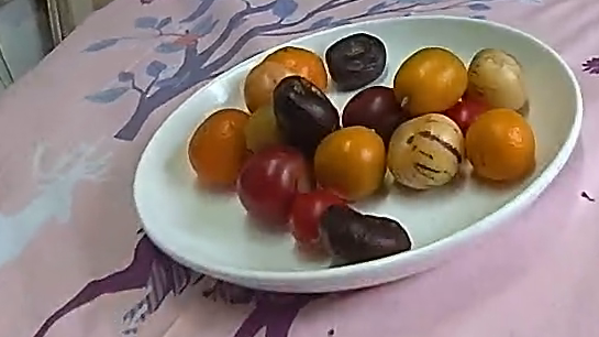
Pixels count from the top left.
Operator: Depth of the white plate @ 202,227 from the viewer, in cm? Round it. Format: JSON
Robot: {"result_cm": 36}
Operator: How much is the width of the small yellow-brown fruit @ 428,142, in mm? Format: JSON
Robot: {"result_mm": 38}
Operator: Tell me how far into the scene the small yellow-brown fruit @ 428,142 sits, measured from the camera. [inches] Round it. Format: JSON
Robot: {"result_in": 13}
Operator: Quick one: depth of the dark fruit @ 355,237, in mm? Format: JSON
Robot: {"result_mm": 290}
